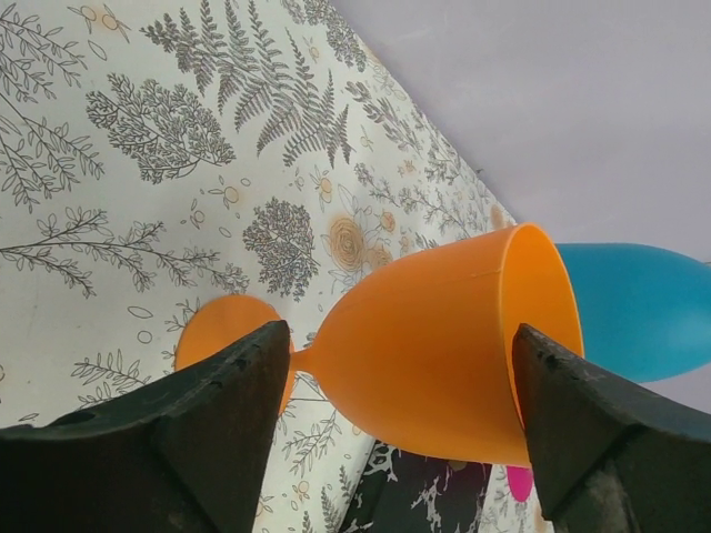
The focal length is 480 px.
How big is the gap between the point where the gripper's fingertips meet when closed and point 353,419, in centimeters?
4.7

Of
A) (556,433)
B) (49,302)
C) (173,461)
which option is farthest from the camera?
(49,302)

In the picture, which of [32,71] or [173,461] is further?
[32,71]

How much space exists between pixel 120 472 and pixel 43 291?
159 mm

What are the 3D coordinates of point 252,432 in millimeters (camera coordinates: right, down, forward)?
(-25, 41, 120)

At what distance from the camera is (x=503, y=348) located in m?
0.126

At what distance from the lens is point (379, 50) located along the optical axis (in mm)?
414

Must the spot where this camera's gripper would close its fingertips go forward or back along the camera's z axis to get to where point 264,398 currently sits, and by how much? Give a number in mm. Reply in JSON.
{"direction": "back", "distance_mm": 19}

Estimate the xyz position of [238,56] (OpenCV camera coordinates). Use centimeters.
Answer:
(-6.9, -12.6, 29.4)

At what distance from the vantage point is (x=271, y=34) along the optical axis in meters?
0.319

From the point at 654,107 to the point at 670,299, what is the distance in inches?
11.08

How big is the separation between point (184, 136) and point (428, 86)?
0.860ft

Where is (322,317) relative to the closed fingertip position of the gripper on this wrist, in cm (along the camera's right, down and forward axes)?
(-3.3, 1.2, 16.4)

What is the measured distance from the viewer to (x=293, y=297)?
0.972ft

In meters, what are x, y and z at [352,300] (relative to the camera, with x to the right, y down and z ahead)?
(0.000, 0.012, 0.173)

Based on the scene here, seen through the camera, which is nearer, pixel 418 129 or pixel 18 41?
pixel 18 41

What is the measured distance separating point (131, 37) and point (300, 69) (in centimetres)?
11.9

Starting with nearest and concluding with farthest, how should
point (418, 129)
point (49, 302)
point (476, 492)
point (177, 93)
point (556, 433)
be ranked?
point (556, 433)
point (49, 302)
point (177, 93)
point (476, 492)
point (418, 129)

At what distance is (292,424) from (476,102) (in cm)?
33.8

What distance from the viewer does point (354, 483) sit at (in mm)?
310

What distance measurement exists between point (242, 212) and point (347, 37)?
0.640ft

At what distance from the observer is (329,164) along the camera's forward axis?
0.343 meters

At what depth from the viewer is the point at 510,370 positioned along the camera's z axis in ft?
0.415

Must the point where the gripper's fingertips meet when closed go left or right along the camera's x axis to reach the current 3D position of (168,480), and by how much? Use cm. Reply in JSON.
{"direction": "left", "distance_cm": 4.3}

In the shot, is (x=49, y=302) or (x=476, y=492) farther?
(x=476, y=492)

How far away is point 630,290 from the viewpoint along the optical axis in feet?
0.742

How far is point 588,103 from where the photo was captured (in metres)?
0.426
